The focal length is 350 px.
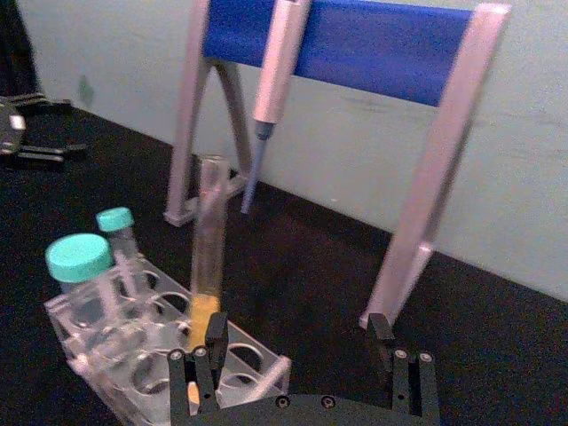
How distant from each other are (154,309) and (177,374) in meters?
0.141

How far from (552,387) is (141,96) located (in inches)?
28.55

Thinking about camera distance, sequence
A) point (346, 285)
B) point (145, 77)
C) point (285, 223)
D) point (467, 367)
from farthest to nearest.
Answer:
point (145, 77)
point (285, 223)
point (346, 285)
point (467, 367)

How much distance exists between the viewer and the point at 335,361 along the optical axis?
0.996 ft

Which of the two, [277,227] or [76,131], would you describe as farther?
[76,131]

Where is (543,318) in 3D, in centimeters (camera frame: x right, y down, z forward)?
(27.0, 10.8, 35.8)

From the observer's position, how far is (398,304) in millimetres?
345

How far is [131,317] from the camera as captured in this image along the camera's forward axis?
0.803ft

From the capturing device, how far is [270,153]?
1.770 ft

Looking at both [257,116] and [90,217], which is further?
[90,217]

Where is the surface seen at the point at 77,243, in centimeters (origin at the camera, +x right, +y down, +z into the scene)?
(-13.0, 1.9, 22.1)

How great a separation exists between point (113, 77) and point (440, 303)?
70.2 centimetres

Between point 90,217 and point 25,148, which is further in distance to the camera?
point 90,217

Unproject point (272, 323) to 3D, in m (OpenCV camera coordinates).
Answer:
(-0.009, 0.105, 0.333)

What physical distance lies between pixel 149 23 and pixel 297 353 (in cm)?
56.3

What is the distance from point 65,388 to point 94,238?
132 millimetres

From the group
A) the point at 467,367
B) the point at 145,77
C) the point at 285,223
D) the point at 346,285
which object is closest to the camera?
the point at 467,367

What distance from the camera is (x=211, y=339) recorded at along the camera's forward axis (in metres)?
0.146

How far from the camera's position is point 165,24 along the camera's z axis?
555mm

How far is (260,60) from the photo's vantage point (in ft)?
1.116

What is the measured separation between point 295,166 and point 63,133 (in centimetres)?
48.2

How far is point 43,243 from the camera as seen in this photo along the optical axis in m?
0.403

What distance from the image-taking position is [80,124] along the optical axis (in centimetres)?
72.1
